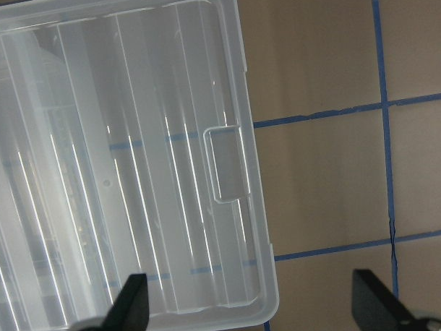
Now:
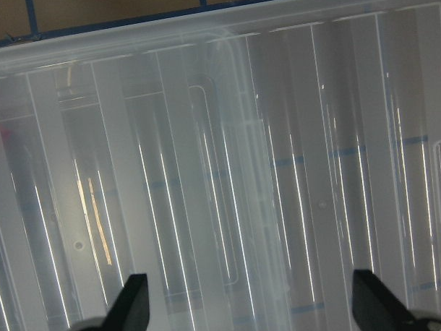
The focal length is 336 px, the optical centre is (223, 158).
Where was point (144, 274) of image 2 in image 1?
on the gripper
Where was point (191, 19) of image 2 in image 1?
out of view
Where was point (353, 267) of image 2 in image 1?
[143, 239]
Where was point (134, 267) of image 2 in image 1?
out of view
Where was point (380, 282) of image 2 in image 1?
on the gripper
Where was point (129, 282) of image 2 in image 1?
on the gripper
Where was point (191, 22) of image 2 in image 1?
out of view
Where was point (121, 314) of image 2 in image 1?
on the gripper
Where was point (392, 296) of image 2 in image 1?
on the gripper
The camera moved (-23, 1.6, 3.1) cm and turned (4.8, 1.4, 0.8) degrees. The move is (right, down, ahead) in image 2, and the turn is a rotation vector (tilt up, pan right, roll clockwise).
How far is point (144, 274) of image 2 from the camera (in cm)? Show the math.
Match in image 1: it moves with the camera, so can't triangulate
Estimated depth ≈ 14.2 cm
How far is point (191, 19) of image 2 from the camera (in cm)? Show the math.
Match in image 1: out of view, so can't triangulate
Estimated depth ≈ 29.6 cm
